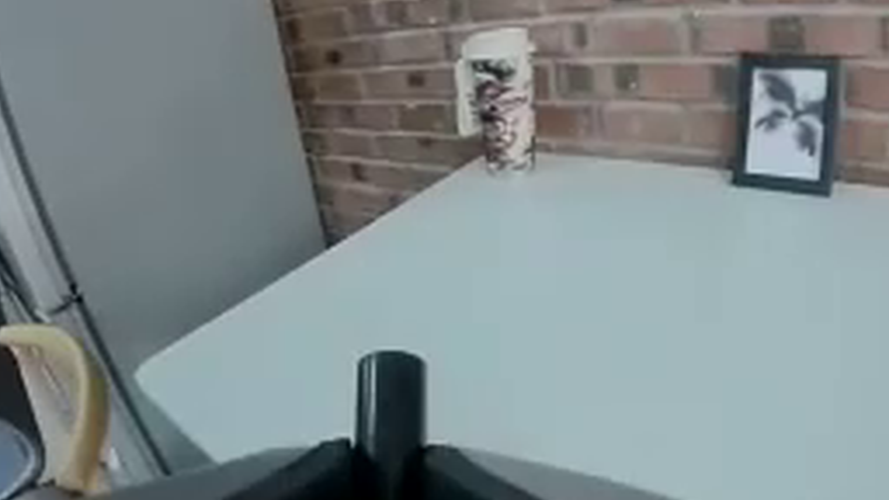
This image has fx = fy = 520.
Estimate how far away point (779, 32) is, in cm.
48.2
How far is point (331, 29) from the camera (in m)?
0.91
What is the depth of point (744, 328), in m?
0.33
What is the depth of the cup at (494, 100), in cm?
64.8
